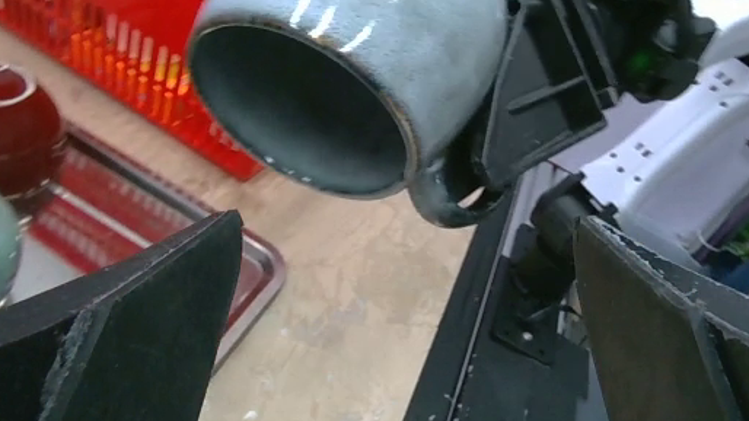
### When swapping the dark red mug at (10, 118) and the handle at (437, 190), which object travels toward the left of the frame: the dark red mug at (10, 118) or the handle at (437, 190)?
the handle

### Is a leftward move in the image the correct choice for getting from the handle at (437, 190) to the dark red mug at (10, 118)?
yes

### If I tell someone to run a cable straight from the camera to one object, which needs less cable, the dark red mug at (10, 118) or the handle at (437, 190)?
the handle

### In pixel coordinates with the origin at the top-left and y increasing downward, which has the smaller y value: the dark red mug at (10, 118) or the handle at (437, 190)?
the dark red mug

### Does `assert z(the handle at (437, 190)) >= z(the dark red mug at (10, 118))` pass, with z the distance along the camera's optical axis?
no

